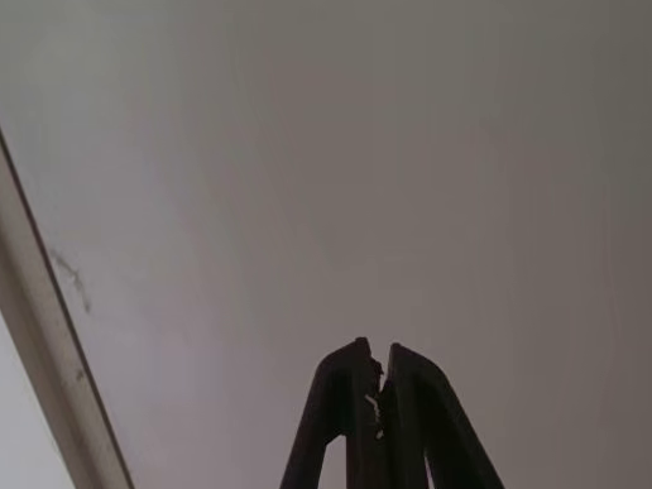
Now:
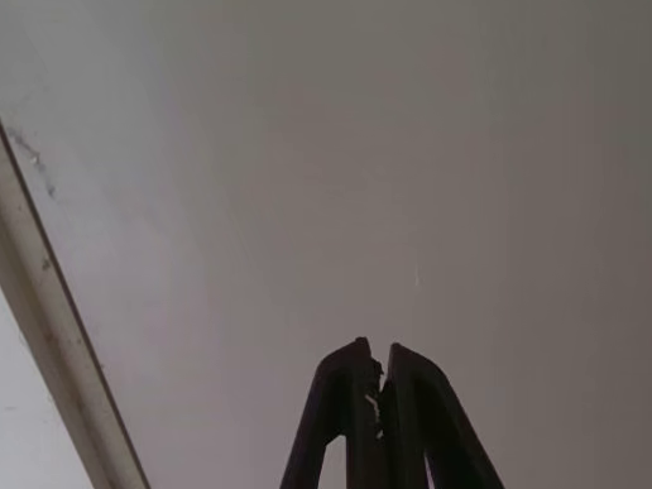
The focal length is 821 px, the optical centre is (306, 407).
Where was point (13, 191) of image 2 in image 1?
[51, 306]
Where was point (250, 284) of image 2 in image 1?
[274, 393]
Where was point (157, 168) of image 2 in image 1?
[187, 286]
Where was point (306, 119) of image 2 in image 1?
[328, 240]
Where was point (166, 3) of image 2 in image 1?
[199, 138]
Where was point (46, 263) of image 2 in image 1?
[79, 373]
